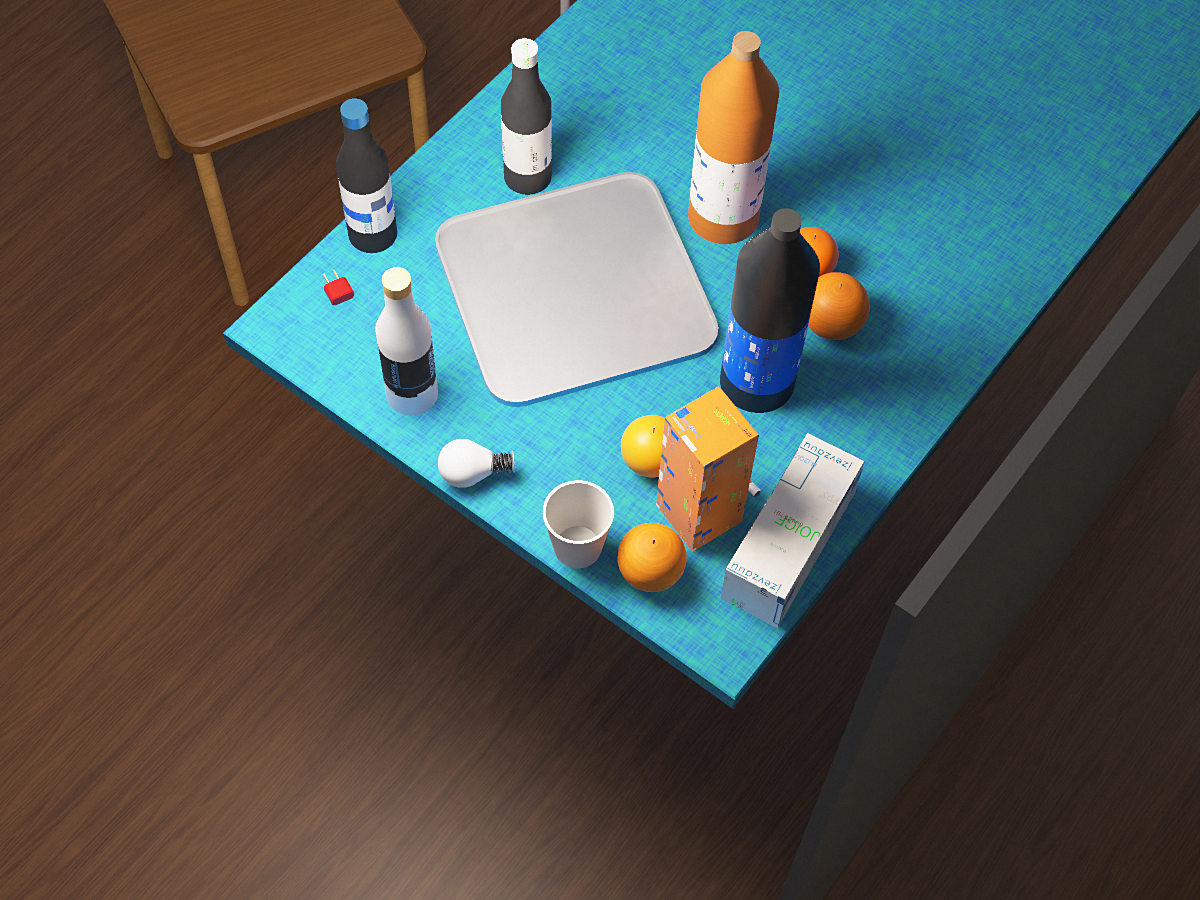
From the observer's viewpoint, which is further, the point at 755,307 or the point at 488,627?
the point at 488,627

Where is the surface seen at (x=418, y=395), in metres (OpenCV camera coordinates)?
(-0.206, -0.062, 2.012)

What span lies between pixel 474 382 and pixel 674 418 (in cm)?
33.5

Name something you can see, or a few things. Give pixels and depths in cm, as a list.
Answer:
- bottle (365,183): 204.0 cm
- plug (338,290): 211.0 cm

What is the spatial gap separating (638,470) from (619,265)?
302 millimetres

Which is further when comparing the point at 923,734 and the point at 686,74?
the point at 923,734

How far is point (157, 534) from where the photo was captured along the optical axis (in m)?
3.00

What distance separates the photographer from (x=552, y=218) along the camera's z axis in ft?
7.17

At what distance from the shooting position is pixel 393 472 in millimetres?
3065

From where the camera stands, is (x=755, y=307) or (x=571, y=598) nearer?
(x=755, y=307)

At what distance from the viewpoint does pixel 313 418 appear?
3.12 m

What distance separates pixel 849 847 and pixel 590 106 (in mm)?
1109

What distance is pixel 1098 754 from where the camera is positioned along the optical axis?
9.315 ft

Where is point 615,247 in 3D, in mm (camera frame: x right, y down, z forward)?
(19, -247, 2166)

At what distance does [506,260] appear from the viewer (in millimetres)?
2153

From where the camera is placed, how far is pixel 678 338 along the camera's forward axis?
2103 millimetres

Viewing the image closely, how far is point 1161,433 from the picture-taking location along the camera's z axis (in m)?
3.13

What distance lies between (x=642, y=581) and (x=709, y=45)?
0.81 metres
